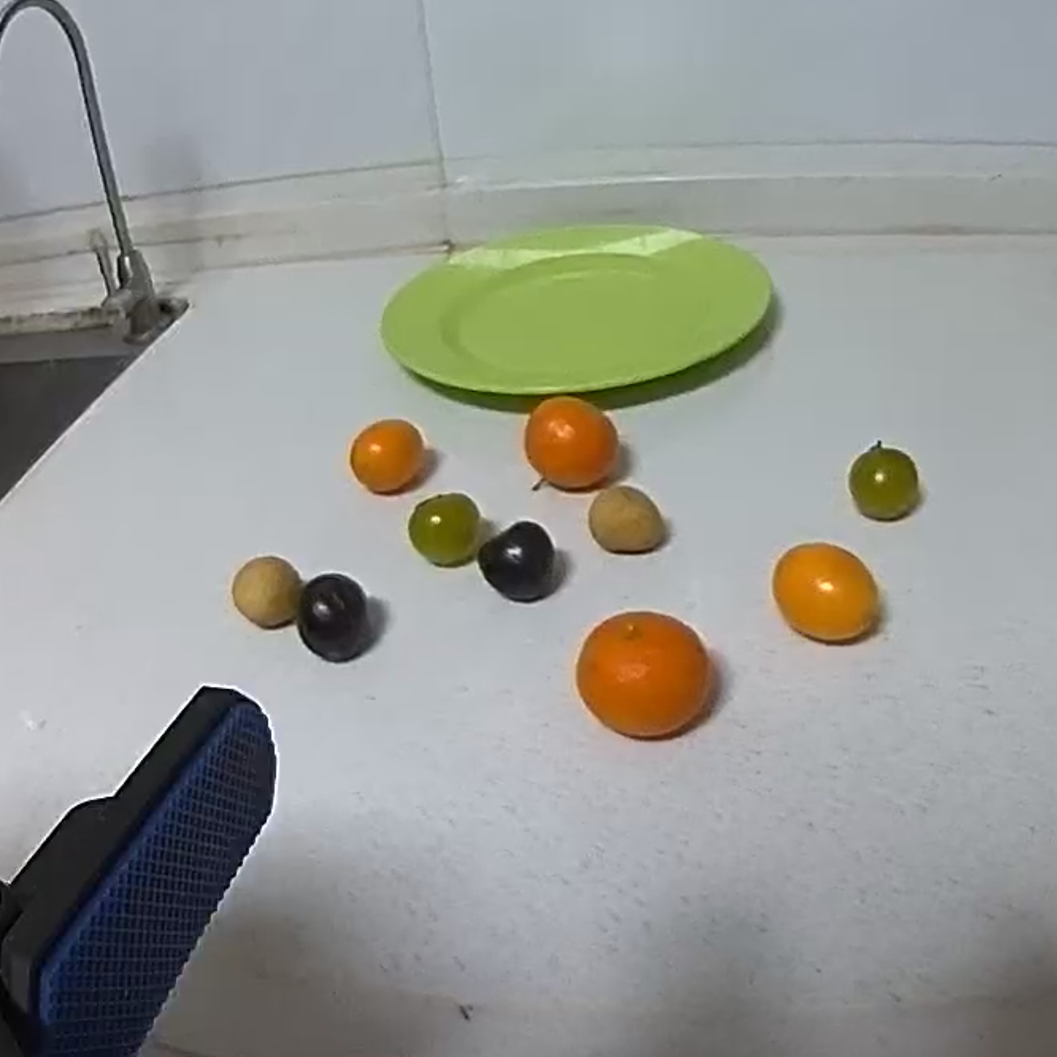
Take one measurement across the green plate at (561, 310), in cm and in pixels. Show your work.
True size: about 21.9 cm
Edges: (381, 325), (771, 295)
Size in pixels = sqrt((771 - 381)^2 + (325 - 295)^2) = 391 px
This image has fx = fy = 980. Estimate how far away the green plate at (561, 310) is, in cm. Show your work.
Depth = focal length * true size / size in pixels = 980 * 21.9 / 391 = 54.9 cm
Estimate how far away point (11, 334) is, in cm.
65.3
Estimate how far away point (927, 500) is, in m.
0.40
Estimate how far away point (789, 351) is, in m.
0.52
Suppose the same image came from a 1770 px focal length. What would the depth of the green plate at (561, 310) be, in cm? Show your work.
Depth = focal length * true size / size in pixels = 1770 * 21.9 / 391 = 99.1 cm
